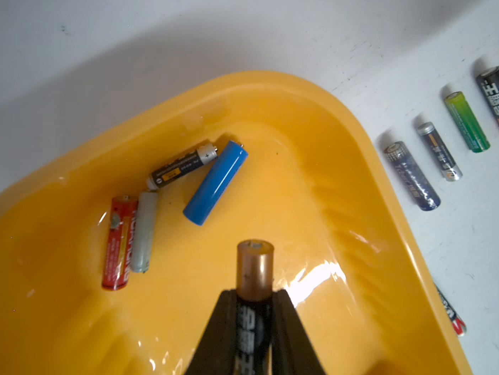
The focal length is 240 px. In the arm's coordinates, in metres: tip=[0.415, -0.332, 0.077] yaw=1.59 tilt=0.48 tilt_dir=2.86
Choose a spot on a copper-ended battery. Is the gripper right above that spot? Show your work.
Copper-ended battery: pixel (255, 264)
Going straight down, the gripper lands at: (256, 299)
Gap right in the image ≈ -0.003 m
Gap up in the image ≈ 0.019 m
Image right, in the arm's axes = (cos(yaw), sin(yaw)) = (cos(1.59), sin(1.59)) = (-0.019, 1.000)
Image up, in the arm's axes = (-sin(yaw), cos(yaw)) = (-1.000, -0.019)
Move = gap right × image right + gap up × image up = -0.003 × (-0.019, 1.000) + 0.019 × (-1.000, -0.019) = (-0.019, -0.003) m
Goal = tip + move = (0.415, -0.332) + (-0.019, -0.003) = (0.396, -0.335) m
Length of the move = √((-0.019)² + (-0.003)²) = 0.019 m
Lined up (within 0.02 m)? 0.019 < 0.02, so yes
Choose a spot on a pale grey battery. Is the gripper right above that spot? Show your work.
Pale grey battery: pixel (144, 231)
Going straight down, the gripper lands at: (256, 299)
Gap right in the image ≈ -0.057 m
Gap up in the image ≈ 0.014 m
Image right, in the arm's axes = (cos(yaw), sin(yaw)) = (cos(1.59), sin(1.59)) = (-0.019, 1.000)
Image up, in the arm's axes = (-sin(yaw), cos(yaw)) = (-1.000, -0.019)
Move = gap right × image right + gap up × image up = -0.057 × (-0.019, 1.000) + 0.014 × (-1.000, -0.019) = (-0.013, -0.057) m
Goal = tip + move = (0.415, -0.332) + (-0.013, -0.057) = (0.402, -0.389) m
Length of the move = √((-0.013)² + (-0.057)²) = 0.058 m
Lined up (within 0.02 m)? 0.058 ≥ 0.02, so no
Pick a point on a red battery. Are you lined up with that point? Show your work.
Red battery: pixel (118, 242)
Going straight down, the gripper lands at: (256, 299)
Gap right in the image ≈ -0.069 m
Gap up in the image ≈ 0.009 m
Image right, in the arm's axes = (cos(yaw), sin(yaw)) = (cos(1.59), sin(1.59)) = (-0.019, 1.000)
Image up, in the arm's axes = (-sin(yaw), cos(yaw)) = (-1.000, -0.019)
Move = gap right × image right + gap up × image up = -0.069 × (-0.019, 1.000) + 0.009 × (-1.000, -0.019) = (-0.008, -0.069) m
Goal = tip + move = (0.415, -0.332) + (-0.008, -0.069) = (0.407, -0.401) m
Length of the move = √((-0.008)² + (-0.069)²) = 0.069 m
Lined up (within 0.02 m)? 0.069 ≥ 0.02, so no
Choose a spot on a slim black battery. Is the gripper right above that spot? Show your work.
Slim black battery: pixel (181, 169)
Going straight down, the gripper lands at: (256, 299)
Gap right in the image ≈ -0.035 m
Gap up in the image ≈ 0.047 m
Image right, in the arm's axes = (cos(yaw), sin(yaw)) = (cos(1.59), sin(1.59)) = (-0.019, 1.000)
Image up, in the arm's axes = (-sin(yaw), cos(yaw)) = (-1.000, -0.019)
Move = gap right × image right + gap up × image up = -0.035 × (-0.019, 1.000) + 0.047 × (-1.000, -0.019) = (-0.046, -0.036) m
Goal = tip + move = (0.415, -0.332) + (-0.046, -0.036) = (0.369, -0.368) m
Length of the move = √((-0.046)² + (-0.036)²) = 0.058 m
Lined up (within 0.02 m)? 0.058 ≥ 0.02, so no
